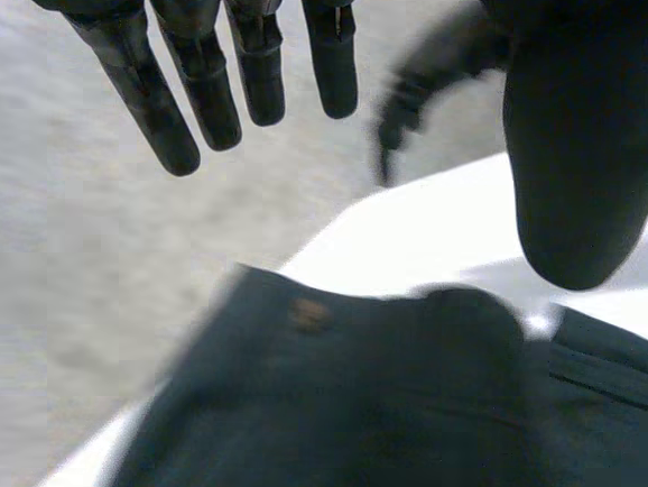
Of the surface at column 206, row 152 and the surface at column 58, row 398, is the latter farther from the camera? Return a boolean.
=> False
Determine whether the surface at column 141, row 323 is positioned at a distance of less than 460mm from the camera. Return a boolean.
=> False
What's the z-distance of the surface at column 72, row 121 from the camera?
=> It's about 666mm away.
Say the depth of the surface at column 110, row 310.
=> I'd estimate 663mm.
Report the depth value at the surface at column 44, row 183.
=> Close to 633mm.
